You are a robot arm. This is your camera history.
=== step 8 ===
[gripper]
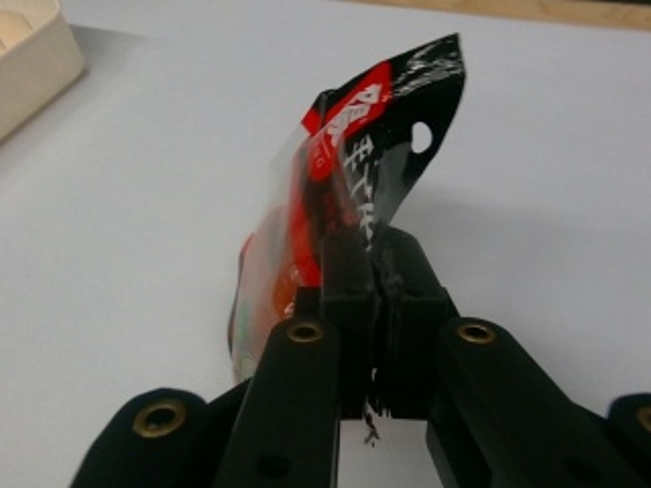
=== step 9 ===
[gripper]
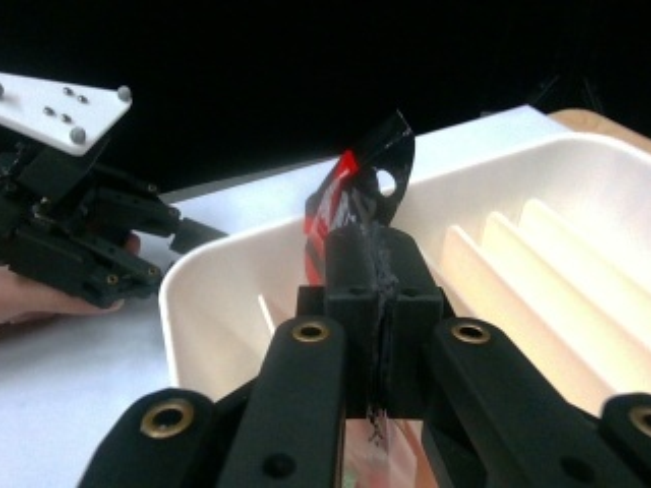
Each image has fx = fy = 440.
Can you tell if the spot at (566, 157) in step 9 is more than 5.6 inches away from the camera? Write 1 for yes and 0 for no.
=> 1
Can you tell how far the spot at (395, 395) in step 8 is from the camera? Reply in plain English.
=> It's roughly 3.2 inches from the lens.
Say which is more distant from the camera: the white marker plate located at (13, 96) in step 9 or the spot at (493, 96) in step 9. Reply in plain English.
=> The spot at (493, 96) in step 9 is further.
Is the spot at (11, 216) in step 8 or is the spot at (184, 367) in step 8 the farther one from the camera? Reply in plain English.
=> Looks like the spot at (11, 216) in step 8.
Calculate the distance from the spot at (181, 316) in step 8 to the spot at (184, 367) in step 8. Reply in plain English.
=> Roughly 1.1 inches in a straight line.
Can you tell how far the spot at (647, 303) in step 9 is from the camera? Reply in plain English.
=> Roughly 7.6 inches.
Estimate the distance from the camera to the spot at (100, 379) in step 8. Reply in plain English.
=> Its depth is about 8.1 inches.
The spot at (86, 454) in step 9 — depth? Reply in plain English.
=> That's 8.6 inches.
